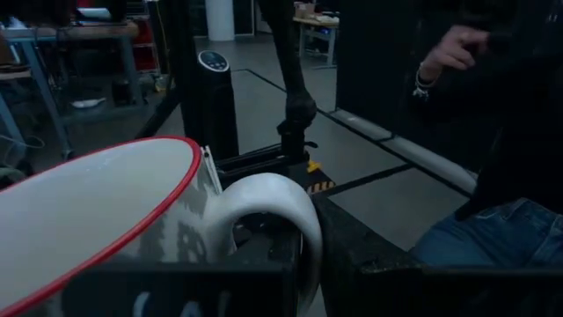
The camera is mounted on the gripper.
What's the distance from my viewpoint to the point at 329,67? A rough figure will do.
476 cm.
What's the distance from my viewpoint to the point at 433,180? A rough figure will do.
217 cm.
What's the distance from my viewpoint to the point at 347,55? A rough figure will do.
308 cm.
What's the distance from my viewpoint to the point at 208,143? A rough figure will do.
62 cm.
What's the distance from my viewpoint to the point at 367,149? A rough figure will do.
261 cm.
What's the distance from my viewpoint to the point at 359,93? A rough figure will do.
308 cm.
